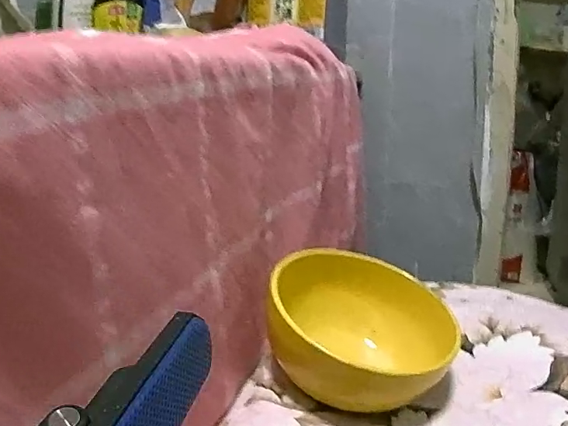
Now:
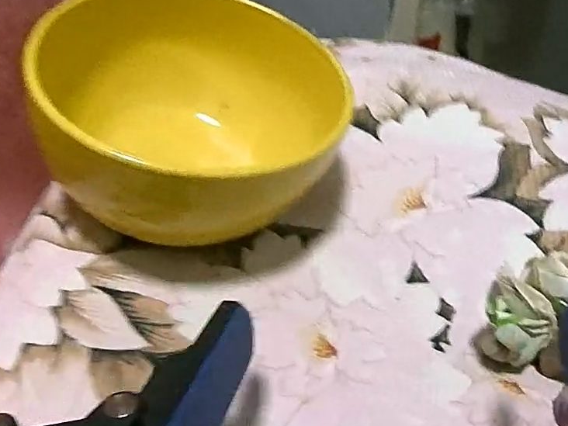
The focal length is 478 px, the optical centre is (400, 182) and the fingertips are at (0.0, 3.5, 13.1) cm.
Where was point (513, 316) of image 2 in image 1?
out of view
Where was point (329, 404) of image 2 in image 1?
out of view
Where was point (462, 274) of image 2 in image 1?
out of view
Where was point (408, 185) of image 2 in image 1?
[491, 384]
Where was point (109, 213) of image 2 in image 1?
[318, 388]
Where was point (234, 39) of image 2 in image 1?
[381, 291]
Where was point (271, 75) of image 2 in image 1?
[404, 316]
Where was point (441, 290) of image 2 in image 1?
out of view
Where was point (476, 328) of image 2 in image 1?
out of view
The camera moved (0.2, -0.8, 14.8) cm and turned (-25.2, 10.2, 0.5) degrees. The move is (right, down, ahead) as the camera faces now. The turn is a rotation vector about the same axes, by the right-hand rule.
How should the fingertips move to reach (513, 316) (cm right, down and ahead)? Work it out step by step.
Match in image 1: out of view, so can't triangulate
Estimated depth ~ 15.8 cm
Right of the camera ~ 3.9 cm
Down from the camera ~ 4.7 cm
From the fingertips = (right, down, depth) - fingertips = (3.9, 4.7, 15.8) - (0.0, 3.5, 13.1) = (3.9, 1.2, 2.7) cm
Between the fingers? no
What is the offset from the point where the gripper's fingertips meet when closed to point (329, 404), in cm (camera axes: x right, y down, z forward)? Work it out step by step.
Match in image 1: out of view, so can't triangulate
Estimated depth ~ 14.3 cm
Right of the camera ~ -2.3 cm
Down from the camera ~ 7.3 cm
From the fingertips = (right, down, depth) - fingertips = (-2.3, 7.3, 14.3) - (0.0, 3.5, 13.1) = (-2.3, 3.8, 1.2) cm
Between the fingers? no
